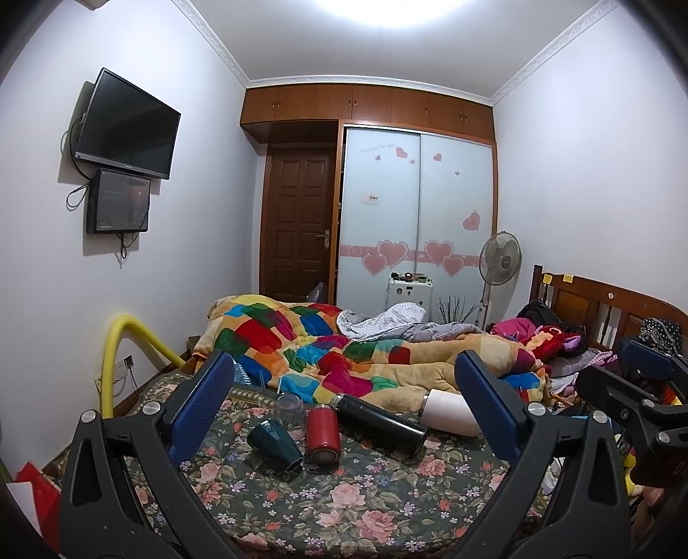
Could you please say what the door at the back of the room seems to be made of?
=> The door seems to be made of wood.
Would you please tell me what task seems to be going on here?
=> It seems that a gripper is about to handle or sort the cups and flasks lying on the floral cloth.
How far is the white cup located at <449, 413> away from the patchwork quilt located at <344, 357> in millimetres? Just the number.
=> 530
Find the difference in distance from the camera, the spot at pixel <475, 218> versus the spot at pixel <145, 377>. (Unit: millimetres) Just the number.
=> 1107
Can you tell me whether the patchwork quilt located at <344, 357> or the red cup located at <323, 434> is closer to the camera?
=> red cup
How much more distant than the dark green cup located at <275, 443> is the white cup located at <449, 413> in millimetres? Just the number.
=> 74
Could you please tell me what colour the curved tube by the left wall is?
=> The curved tube by the left wall is yellow.
